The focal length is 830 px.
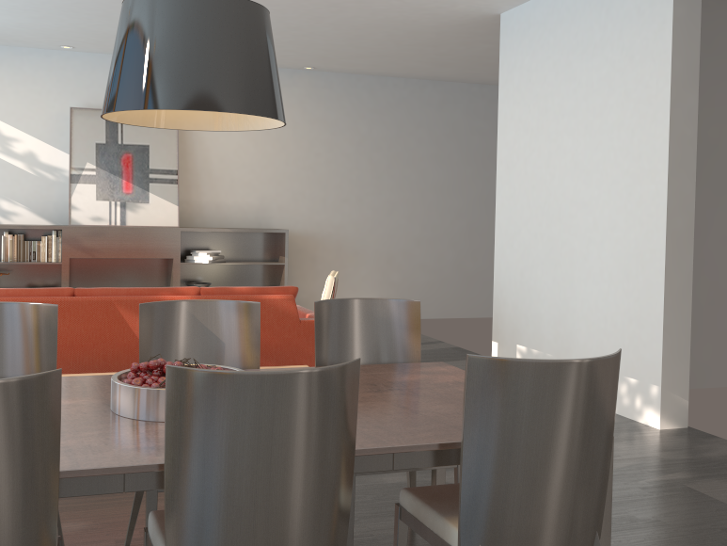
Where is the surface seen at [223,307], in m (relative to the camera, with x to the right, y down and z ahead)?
(-0.57, 0.14, 3.40)

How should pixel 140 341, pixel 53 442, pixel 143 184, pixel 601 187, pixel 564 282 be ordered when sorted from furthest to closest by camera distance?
pixel 143 184
pixel 564 282
pixel 601 187
pixel 140 341
pixel 53 442

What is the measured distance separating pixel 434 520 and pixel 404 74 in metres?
8.73

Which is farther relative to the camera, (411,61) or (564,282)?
(411,61)

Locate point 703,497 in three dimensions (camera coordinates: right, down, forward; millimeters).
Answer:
(1645, 1082, 4099)

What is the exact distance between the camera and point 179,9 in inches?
91.6

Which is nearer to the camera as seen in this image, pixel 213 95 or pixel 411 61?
pixel 213 95

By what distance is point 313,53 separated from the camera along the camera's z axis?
363 inches

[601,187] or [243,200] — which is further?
[243,200]

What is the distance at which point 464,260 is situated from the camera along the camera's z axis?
11230 millimetres

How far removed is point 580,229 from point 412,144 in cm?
495

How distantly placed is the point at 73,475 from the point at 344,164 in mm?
8828

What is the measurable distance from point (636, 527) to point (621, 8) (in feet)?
11.9

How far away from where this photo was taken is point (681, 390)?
545cm

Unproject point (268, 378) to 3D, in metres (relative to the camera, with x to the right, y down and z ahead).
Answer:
(-0.21, 0.23, 1.86)

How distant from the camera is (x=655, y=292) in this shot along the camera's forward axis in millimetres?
5429

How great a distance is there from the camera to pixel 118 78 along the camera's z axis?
2380 mm

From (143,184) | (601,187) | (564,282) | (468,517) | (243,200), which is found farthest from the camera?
(243,200)

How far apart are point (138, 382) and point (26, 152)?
25.2 feet

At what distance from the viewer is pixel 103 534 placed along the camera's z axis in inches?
135

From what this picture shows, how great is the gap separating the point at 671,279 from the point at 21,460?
14.8 ft

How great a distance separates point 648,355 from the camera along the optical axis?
5.51 m

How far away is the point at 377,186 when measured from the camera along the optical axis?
10.7 metres
